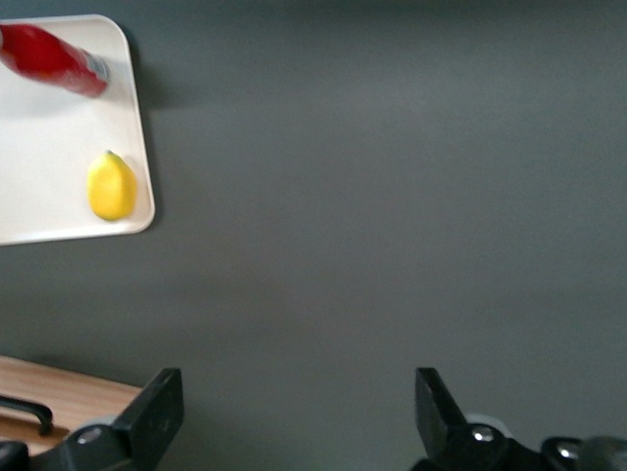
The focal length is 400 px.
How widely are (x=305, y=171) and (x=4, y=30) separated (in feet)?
1.071

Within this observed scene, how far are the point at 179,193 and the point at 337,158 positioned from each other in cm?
21.4

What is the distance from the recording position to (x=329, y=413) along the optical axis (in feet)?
1.943

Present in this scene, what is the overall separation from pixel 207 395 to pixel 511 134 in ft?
1.851

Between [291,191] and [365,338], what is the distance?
0.237 metres

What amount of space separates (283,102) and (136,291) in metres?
0.323

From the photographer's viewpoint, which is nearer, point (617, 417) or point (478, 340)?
point (478, 340)

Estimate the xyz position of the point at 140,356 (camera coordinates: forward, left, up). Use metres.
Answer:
(0.560, 0.245, -0.171)

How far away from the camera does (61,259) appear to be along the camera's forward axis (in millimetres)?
529

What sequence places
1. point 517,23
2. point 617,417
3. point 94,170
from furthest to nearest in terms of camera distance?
1. point 617,417
2. point 517,23
3. point 94,170

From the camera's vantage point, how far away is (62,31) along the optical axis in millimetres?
480

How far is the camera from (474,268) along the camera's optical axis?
56.3cm

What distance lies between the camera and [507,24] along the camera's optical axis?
50.4cm

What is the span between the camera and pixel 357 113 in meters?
0.517

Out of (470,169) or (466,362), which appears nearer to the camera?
(470,169)

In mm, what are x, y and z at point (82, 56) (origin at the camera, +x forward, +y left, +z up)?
(428, 249, 194)

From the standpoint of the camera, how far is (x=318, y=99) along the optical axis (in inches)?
20.14

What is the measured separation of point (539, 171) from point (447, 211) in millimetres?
139

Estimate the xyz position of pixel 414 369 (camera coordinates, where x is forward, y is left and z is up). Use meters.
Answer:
(0.587, -0.151, -0.201)

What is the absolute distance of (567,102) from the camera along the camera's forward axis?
525 mm

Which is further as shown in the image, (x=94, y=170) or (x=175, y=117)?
(x=175, y=117)

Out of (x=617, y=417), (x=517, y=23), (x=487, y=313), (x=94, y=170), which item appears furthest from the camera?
(x=617, y=417)

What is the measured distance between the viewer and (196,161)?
51.7 centimetres
